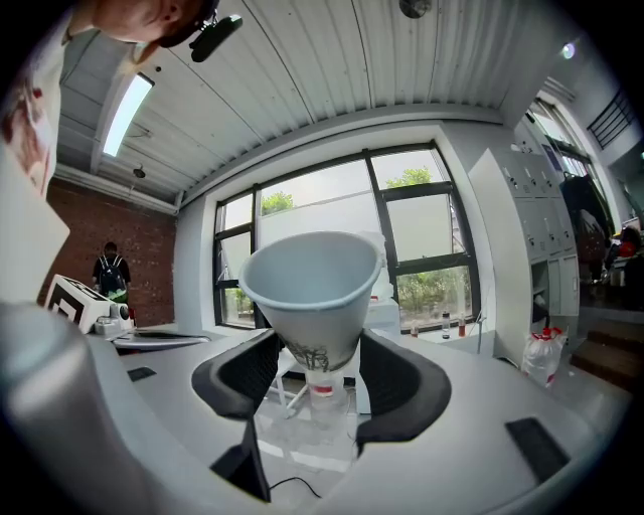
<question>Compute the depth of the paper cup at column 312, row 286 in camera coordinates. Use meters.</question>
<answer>0.105 m</answer>
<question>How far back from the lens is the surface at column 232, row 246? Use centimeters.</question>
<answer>223.3 cm</answer>
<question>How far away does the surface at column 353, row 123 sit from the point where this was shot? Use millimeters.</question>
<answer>1406 mm</answer>
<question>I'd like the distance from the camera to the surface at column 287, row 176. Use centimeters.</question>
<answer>206.1 cm</answer>
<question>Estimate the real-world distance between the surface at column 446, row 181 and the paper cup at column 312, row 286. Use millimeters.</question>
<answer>2106 mm</answer>
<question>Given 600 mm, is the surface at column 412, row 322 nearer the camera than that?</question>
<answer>no</answer>
